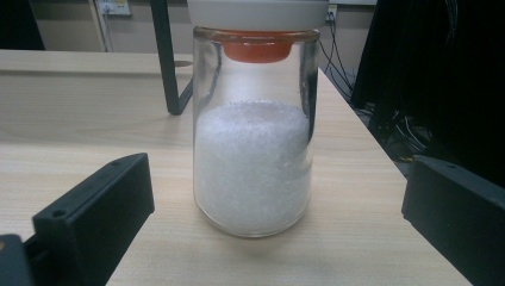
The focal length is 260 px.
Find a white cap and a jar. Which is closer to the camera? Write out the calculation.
White cap: pixel (259, 13), depth ~ 8.6 cm
Jar: pixel (254, 132), depth ~ 11.2 cm
Comparison: 8.6 < 11.2
Closer: white cap
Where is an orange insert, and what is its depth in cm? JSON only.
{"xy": [259, 49], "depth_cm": 9.7}
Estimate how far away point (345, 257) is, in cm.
13.3
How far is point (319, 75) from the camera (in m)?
0.413
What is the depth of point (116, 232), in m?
0.070
